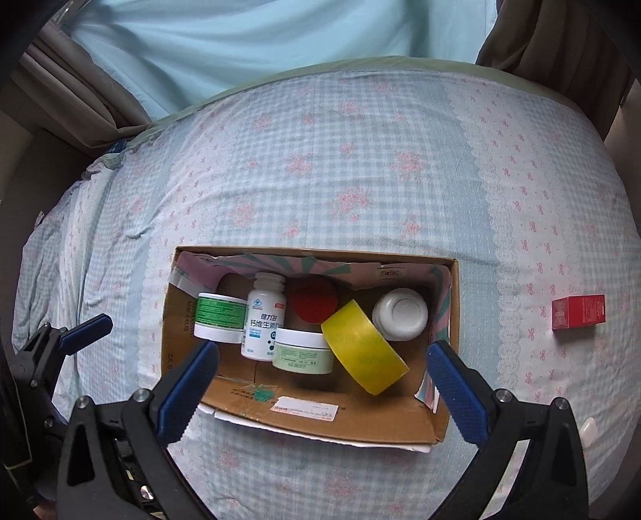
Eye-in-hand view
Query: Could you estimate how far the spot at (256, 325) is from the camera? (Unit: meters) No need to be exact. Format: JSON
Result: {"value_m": 0.27}
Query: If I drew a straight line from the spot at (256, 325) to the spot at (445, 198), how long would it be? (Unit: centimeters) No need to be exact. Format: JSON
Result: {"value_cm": 30}
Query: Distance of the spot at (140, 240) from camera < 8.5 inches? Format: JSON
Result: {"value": false}
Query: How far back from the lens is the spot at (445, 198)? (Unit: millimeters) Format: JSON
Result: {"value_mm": 296}
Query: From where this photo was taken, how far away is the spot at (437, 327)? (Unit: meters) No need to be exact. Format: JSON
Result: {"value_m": 0.23}
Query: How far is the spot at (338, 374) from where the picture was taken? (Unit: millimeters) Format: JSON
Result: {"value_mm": 280}
